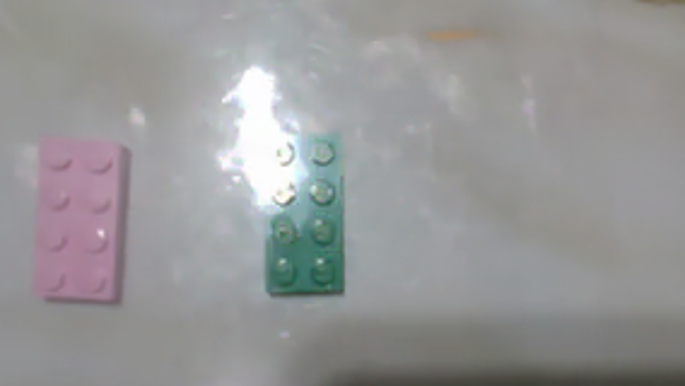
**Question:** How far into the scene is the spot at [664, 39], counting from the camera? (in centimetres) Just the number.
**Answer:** 23.5

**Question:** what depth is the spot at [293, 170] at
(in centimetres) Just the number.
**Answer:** 22.8

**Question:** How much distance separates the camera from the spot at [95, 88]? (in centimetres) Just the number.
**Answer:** 22.9

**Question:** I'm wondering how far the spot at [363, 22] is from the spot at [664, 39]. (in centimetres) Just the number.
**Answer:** 6.4

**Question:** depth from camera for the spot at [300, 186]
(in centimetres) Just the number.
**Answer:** 22.7

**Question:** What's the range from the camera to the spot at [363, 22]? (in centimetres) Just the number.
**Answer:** 23.2

